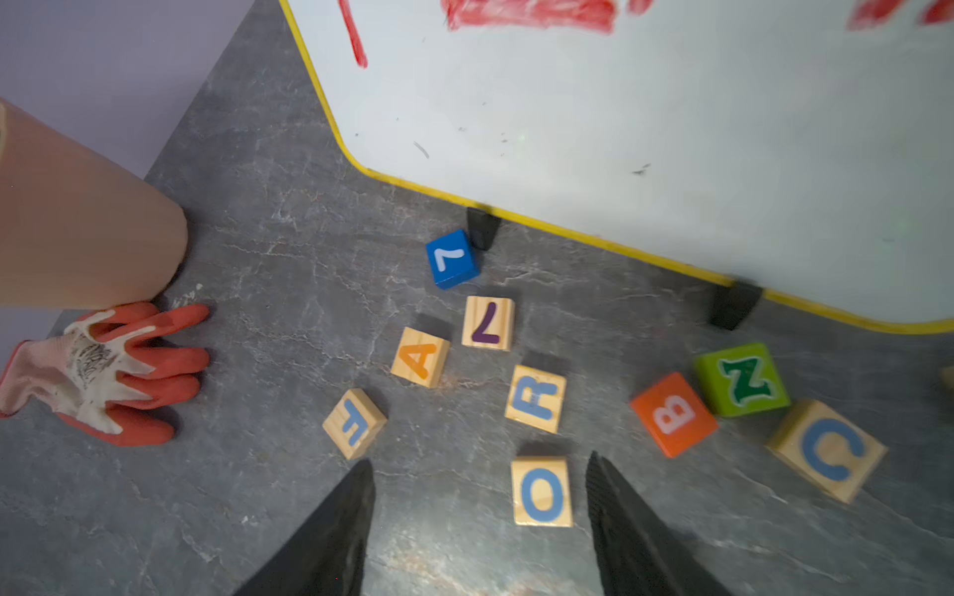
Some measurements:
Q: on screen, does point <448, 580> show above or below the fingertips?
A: Below.
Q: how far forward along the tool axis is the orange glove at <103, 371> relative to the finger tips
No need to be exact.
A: About 6 inches.
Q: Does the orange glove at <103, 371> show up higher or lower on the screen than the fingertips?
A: Higher.
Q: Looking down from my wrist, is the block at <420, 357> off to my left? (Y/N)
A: Y.
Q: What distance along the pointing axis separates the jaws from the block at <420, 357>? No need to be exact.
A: About 4 inches.
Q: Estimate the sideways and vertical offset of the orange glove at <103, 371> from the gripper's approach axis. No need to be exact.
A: Left by 12 inches; down by 3 inches.
